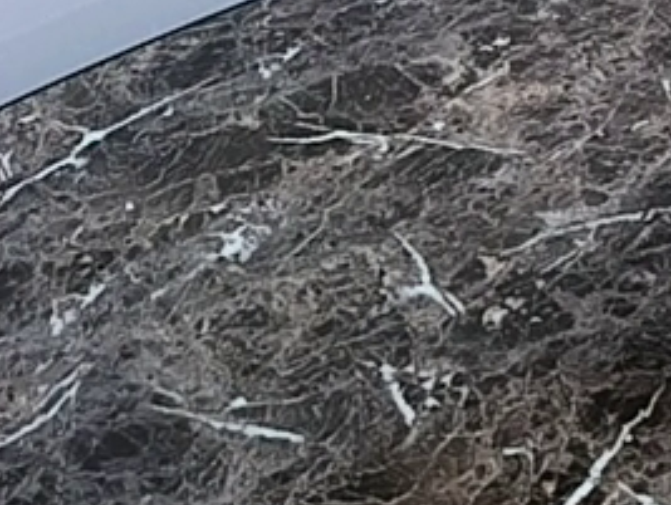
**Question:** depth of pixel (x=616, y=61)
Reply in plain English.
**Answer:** The picture puts pixel (x=616, y=61) at a depth of 599 millimetres.

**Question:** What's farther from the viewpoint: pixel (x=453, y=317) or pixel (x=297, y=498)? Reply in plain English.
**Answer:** Between pixel (x=453, y=317) and pixel (x=297, y=498), the object deeper in the scene is pixel (x=453, y=317).

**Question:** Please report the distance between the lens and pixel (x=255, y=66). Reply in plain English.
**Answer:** The camera sees pixel (x=255, y=66) at a depth of 635 millimetres.

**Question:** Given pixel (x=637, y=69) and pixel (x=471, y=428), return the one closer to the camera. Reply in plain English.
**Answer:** Weighing pixel (x=637, y=69) against pixel (x=471, y=428) for camera distance, the nearer is pixel (x=471, y=428).

